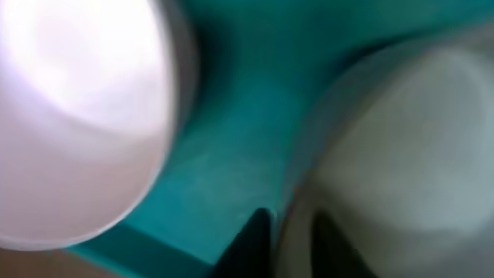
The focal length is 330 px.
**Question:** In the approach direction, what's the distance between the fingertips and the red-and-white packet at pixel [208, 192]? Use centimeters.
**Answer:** not found

**Question:** What's the horizontal offset of the pale grey-green bowl at pixel [425, 149] from the tool tip in this view? Use centimeters.
**Answer:** right 5.3

